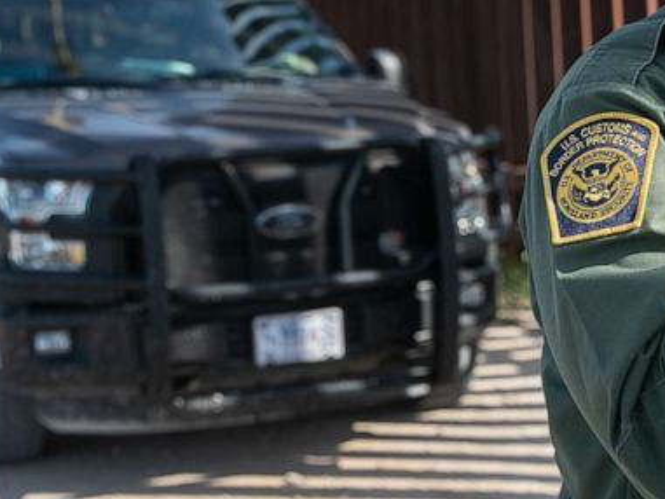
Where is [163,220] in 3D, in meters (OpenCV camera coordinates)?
(-0.59, -0.10, 5.14)

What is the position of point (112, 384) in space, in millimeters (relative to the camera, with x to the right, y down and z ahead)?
(-750, 459, 5103)

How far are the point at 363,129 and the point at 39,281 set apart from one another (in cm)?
131

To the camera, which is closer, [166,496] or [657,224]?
[657,224]

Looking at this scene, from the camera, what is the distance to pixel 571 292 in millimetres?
1374

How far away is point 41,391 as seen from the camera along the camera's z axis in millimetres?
5147

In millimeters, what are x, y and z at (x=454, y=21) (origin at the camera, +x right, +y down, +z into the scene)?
(765, -1426, 9232)

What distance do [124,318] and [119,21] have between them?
2041 millimetres

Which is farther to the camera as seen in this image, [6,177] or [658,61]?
[6,177]

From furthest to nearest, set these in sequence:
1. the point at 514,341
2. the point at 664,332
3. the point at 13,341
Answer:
the point at 514,341 > the point at 13,341 > the point at 664,332

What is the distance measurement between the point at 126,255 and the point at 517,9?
4.03 metres

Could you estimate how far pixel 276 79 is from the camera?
6.48 meters

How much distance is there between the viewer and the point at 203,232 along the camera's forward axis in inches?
206

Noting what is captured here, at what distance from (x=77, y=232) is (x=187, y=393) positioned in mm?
672

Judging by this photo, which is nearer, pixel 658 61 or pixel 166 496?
pixel 658 61

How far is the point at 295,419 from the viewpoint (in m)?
6.27

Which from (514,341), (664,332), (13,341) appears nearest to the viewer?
(664,332)

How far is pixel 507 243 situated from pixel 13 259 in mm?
4254

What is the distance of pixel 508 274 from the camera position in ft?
28.4

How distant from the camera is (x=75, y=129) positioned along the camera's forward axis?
5463 millimetres

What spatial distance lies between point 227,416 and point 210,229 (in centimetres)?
66

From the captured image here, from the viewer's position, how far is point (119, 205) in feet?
16.9

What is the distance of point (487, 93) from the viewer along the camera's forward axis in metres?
8.95
